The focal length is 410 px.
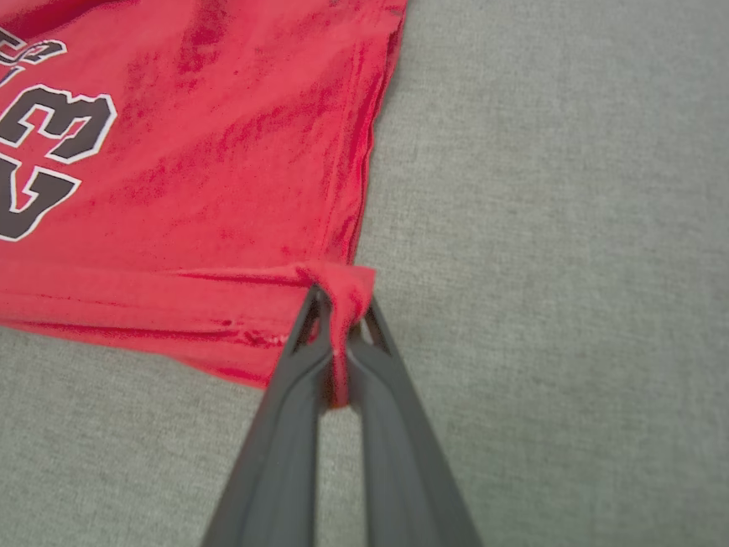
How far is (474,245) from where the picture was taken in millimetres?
176

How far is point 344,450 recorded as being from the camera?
5.87 inches

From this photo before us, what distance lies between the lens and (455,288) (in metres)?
0.169

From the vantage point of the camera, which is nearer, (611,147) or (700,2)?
(611,147)

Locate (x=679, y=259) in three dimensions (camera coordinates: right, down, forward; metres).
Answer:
(0.127, -0.006, 0.171)

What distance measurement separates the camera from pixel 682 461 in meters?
0.143

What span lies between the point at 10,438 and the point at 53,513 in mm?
38

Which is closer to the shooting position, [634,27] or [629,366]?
[629,366]

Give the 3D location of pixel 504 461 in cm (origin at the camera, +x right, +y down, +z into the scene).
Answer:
(4.9, 6.5, 14.6)

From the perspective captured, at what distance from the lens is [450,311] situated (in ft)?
0.541

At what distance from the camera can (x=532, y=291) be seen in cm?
16.7

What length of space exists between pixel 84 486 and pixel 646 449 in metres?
0.207

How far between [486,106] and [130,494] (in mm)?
233

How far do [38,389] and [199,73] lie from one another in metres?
0.177

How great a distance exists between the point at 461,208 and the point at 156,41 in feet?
0.649

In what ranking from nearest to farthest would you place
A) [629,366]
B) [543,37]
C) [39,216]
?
[629,366]
[39,216]
[543,37]

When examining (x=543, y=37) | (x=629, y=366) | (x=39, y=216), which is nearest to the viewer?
(x=629, y=366)

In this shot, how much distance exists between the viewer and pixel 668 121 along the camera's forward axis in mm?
202

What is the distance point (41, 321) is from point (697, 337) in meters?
0.265

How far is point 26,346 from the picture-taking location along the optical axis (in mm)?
169

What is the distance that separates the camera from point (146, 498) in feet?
0.484

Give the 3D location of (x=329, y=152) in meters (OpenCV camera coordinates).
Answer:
(-0.017, -0.058, 0.193)

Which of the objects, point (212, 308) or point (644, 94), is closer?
point (212, 308)
